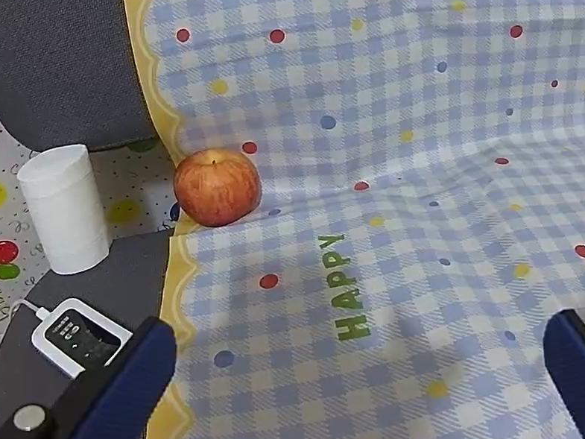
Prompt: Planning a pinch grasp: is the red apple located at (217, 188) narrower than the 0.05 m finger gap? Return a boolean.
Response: false

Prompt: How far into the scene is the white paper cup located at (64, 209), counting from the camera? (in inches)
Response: 13.7 in.

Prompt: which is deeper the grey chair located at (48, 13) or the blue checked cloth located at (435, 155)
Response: My answer is the blue checked cloth.

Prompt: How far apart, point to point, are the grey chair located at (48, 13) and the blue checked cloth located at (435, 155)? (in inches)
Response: Straight line: 16.7 in.

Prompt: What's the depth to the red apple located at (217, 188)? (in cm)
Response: The depth is 40.1 cm.

